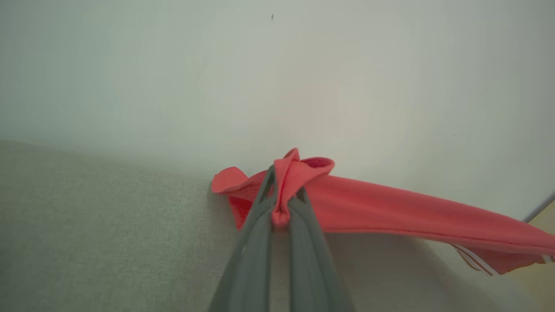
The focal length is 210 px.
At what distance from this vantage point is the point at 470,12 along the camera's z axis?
36.4cm

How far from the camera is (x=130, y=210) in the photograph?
209 millimetres

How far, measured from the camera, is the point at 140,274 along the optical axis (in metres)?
0.164

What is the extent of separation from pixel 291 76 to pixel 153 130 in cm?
24.6

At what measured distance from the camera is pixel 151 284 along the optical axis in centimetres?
16.2

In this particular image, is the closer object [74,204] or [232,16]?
[74,204]

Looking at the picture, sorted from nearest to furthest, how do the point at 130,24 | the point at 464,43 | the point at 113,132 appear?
the point at 130,24, the point at 113,132, the point at 464,43

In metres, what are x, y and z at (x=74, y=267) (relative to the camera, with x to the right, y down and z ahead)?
(-0.153, 0.076, 0.148)

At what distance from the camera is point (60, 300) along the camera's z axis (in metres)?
0.129

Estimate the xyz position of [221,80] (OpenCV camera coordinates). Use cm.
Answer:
(-9.0, -13.5, 32.8)

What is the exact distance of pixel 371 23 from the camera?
0.347 metres

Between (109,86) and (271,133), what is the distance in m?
0.261

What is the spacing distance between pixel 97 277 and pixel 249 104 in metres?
0.291

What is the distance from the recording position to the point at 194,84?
0.322 meters

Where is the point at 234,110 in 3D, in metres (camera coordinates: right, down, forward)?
(-0.075, -0.094, 0.354)

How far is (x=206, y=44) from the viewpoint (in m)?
0.303

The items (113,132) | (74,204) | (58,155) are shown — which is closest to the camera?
(74,204)

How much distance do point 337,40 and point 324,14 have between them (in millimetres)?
44

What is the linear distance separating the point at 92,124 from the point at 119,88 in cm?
7.4

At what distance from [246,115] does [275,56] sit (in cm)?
10.5

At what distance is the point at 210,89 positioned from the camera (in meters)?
0.330

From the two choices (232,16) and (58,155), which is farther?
(232,16)
